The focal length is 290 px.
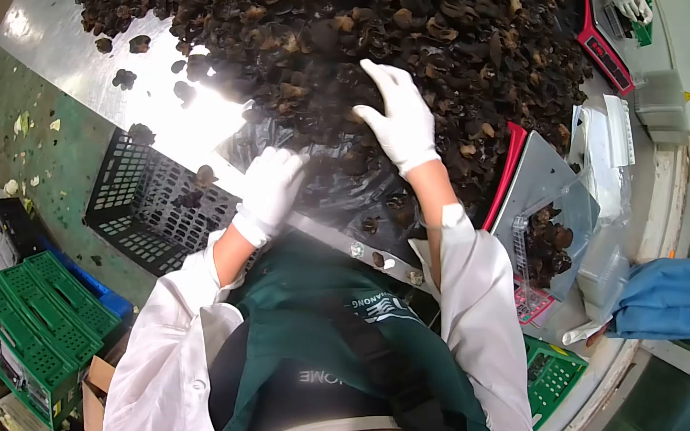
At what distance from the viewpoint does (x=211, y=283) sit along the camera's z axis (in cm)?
34.2

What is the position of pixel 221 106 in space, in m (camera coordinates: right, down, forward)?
(-0.196, -0.174, 0.416)

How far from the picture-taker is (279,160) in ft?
1.213

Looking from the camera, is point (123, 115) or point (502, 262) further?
point (123, 115)

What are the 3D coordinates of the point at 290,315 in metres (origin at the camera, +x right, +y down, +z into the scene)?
(-0.047, 0.090, 0.249)

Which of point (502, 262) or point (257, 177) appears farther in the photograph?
point (257, 177)

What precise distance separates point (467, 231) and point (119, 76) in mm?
590

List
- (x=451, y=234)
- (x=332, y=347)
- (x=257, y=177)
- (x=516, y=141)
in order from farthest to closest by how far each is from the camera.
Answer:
1. (x=516, y=141)
2. (x=257, y=177)
3. (x=451, y=234)
4. (x=332, y=347)

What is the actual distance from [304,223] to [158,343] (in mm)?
285

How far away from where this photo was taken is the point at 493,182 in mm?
472

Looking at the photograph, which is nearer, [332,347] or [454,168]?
[332,347]

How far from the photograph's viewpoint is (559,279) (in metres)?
0.432

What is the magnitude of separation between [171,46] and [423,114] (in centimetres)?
43.5

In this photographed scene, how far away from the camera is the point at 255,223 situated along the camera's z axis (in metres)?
0.372

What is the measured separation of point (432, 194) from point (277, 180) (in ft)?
0.626

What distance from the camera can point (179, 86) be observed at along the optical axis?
39.7cm

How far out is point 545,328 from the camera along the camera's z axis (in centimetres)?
60.1

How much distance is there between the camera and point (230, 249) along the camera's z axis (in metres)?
0.361

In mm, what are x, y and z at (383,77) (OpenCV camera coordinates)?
(49, -162, 320)

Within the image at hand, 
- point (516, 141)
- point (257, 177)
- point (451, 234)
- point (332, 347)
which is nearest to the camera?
point (332, 347)

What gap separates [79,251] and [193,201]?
1.037 m

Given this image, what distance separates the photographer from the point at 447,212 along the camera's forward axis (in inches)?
12.65

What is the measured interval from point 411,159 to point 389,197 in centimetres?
16.2
